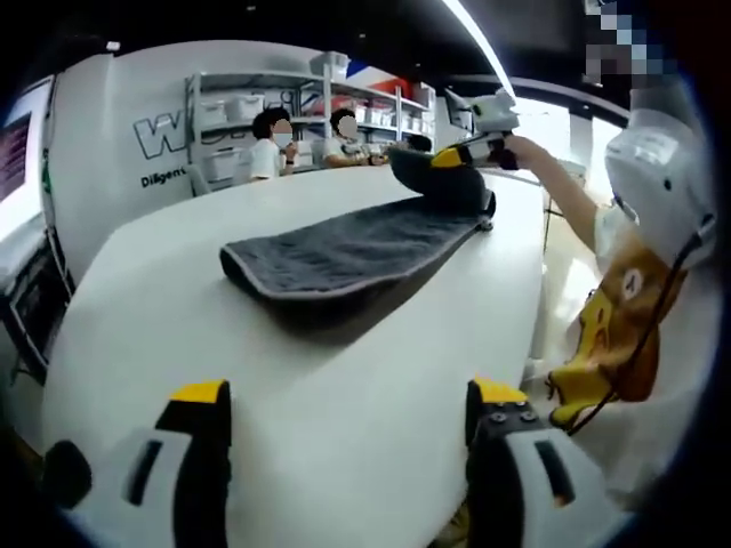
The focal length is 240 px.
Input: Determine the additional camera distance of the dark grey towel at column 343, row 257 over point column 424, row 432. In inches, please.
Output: 5.2
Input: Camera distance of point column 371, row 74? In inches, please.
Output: 131.8
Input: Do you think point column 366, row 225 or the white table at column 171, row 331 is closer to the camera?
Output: white table at column 171, row 331
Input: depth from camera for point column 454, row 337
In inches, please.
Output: 6.4
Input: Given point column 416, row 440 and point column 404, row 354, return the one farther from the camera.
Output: point column 404, row 354
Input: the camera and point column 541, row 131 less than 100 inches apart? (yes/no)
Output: No
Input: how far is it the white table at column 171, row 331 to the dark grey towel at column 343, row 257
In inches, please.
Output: 7.0
